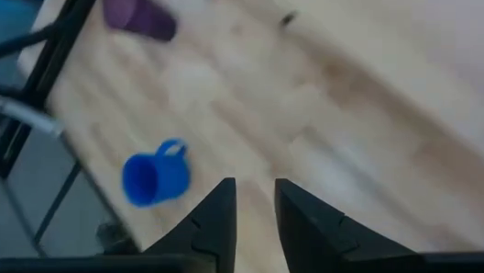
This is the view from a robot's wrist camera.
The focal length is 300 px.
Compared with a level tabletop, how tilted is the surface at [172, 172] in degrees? 86°
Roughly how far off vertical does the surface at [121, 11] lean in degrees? 72°
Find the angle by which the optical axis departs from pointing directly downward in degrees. 27°
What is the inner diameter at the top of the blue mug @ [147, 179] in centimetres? 7.9 centimeters
